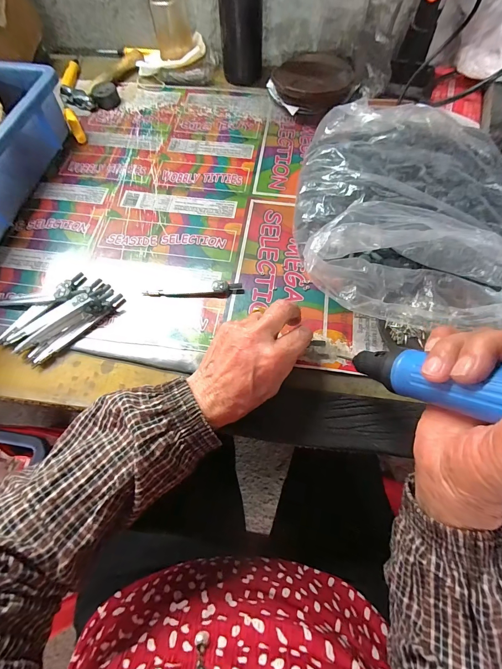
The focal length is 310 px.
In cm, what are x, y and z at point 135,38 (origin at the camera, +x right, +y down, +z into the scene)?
(-19.9, -50.7, 52.8)

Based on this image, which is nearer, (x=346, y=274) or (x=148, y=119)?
(x=346, y=274)

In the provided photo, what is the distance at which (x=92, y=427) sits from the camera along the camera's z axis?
0.837 ft

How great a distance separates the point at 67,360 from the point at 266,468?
718mm

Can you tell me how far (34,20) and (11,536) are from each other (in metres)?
0.720

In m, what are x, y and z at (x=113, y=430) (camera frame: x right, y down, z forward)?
(-0.112, 0.078, 0.250)

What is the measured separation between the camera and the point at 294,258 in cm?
37.2

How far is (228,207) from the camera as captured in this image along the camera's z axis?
40.7cm

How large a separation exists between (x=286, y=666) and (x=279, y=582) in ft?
0.332

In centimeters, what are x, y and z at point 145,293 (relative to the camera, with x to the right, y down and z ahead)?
(-12.0, -4.6, 35.2)

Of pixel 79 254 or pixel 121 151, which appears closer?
pixel 79 254

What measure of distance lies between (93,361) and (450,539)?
32.8cm

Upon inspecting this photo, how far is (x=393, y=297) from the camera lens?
12.86 inches

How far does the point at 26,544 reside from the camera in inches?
8.13

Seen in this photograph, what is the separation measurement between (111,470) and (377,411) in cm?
23.2

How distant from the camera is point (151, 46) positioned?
0.536 m

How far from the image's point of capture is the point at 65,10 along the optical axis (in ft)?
1.666

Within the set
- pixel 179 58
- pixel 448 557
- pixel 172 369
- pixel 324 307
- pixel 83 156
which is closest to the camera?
pixel 448 557

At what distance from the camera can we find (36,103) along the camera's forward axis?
38.1 cm

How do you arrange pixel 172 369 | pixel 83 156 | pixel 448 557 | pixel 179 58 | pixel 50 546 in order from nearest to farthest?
pixel 448 557 < pixel 50 546 < pixel 172 369 < pixel 83 156 < pixel 179 58

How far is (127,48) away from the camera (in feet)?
1.750

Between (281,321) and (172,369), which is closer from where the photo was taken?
(281,321)

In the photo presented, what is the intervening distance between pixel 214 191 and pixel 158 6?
0.315 meters
